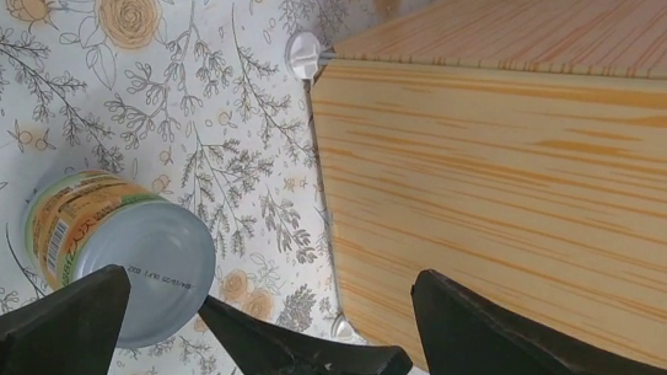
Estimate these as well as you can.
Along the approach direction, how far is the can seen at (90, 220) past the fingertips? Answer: Around 6.0 centimetres forward.
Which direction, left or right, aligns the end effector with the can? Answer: I'd say left.
